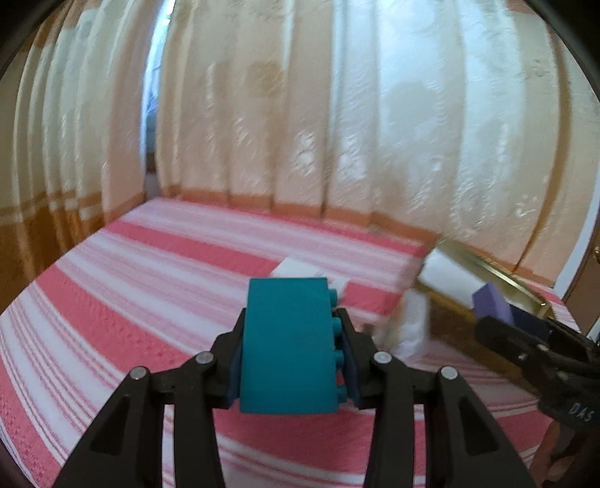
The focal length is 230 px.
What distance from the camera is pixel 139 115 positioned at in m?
0.330

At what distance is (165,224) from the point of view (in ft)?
1.180

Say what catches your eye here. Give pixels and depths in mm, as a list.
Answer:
- teal toy brick (286, 345): 88 mm
- red-and-white striped cloth (131, 300): 206 mm

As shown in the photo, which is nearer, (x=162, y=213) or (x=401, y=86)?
(x=401, y=86)

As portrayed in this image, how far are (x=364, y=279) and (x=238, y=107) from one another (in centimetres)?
35.8

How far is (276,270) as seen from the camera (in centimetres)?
24.4

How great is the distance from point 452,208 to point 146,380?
49.7 centimetres

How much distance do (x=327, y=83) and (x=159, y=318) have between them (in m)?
0.392

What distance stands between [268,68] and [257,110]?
0.084 m

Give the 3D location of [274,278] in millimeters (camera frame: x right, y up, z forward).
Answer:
(-9, -10, 108)

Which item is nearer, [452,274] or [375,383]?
[375,383]

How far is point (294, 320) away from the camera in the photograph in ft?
0.311

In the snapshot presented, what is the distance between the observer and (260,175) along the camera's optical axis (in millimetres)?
409

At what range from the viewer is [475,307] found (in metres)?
0.118

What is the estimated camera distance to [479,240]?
0.369 m

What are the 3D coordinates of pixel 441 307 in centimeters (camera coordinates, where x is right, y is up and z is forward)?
(15.8, -5.4, 20.4)

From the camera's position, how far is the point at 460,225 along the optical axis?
37.4 cm

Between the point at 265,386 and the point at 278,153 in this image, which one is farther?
the point at 278,153
